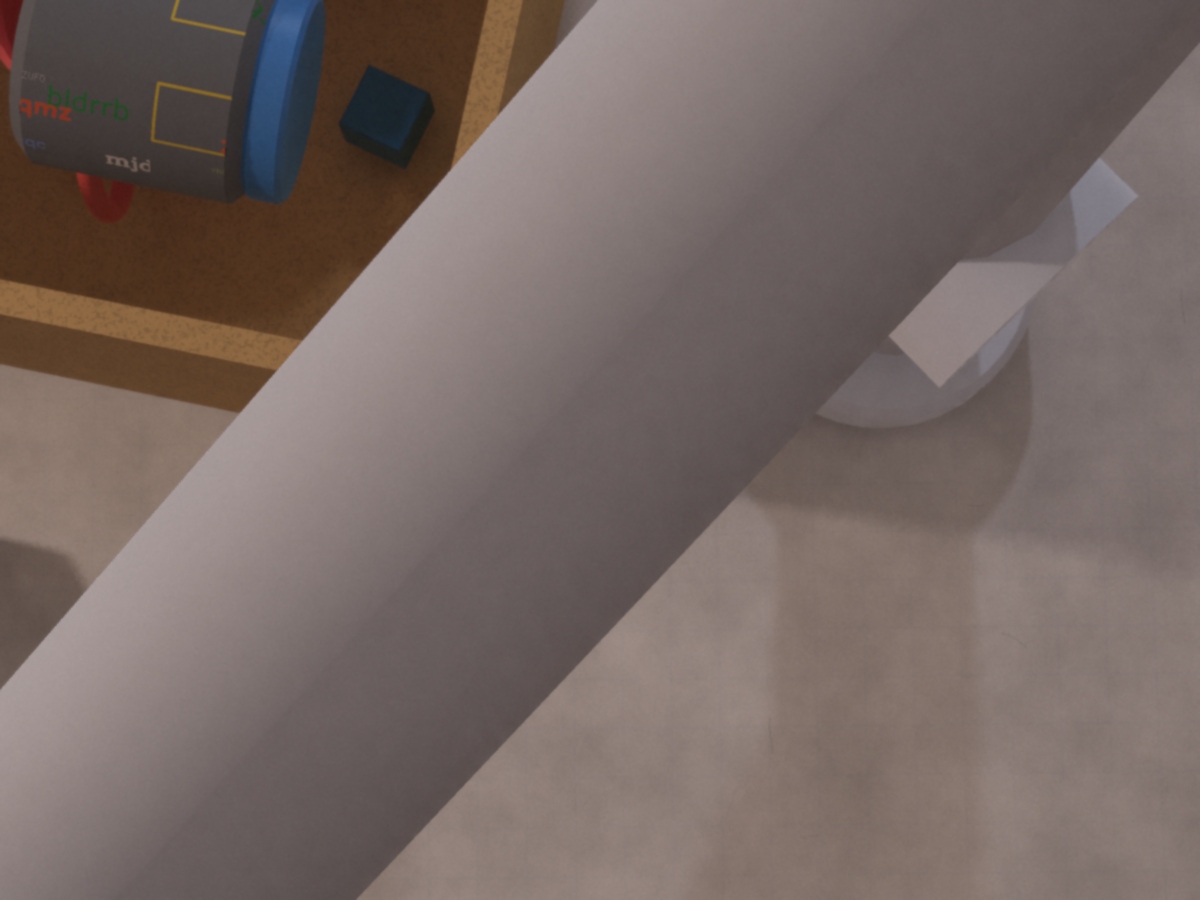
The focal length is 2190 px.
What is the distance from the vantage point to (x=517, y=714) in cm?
39.6

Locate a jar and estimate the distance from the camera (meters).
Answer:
[170,92], 0.793 meters

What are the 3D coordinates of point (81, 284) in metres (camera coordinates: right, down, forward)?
(-0.233, -0.074, 0.982)

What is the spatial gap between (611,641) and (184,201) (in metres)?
0.276

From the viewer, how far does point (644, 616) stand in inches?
37.97

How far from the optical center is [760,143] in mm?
346

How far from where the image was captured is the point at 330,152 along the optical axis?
0.989 m

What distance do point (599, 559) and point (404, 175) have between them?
637mm

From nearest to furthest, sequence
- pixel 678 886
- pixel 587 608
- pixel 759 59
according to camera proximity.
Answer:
1. pixel 759 59
2. pixel 587 608
3. pixel 678 886

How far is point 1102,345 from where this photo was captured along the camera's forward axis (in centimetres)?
97.9

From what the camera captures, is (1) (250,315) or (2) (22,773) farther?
(1) (250,315)

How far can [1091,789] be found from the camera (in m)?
0.954

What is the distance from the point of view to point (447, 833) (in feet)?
3.126

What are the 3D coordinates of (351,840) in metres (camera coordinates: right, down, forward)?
(-0.044, 0.070, 0.390)

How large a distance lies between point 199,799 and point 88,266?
64.3 cm

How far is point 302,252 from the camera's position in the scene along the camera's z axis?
98.3 cm

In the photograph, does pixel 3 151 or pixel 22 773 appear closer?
pixel 22 773

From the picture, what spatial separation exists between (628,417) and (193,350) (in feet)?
1.562
